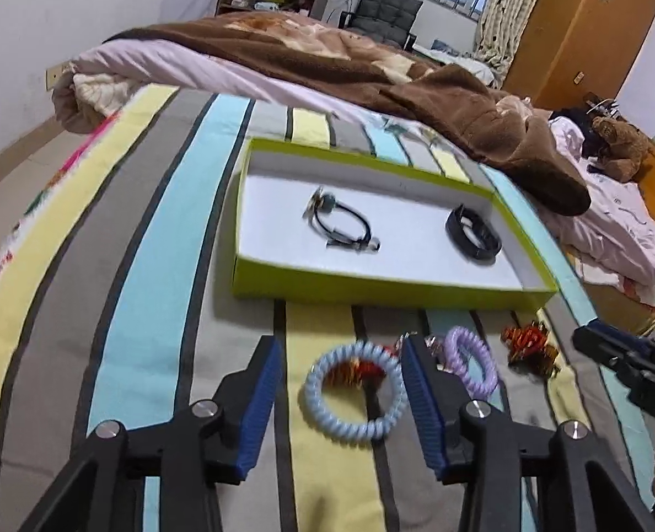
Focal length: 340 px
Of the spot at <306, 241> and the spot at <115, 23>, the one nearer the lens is the spot at <306, 241>.
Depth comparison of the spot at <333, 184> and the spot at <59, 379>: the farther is the spot at <333, 184>.
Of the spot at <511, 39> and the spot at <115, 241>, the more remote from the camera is the spot at <511, 39>.
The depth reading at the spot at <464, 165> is 0.475 metres.
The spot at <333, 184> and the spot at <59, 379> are 0.274 metres apart.
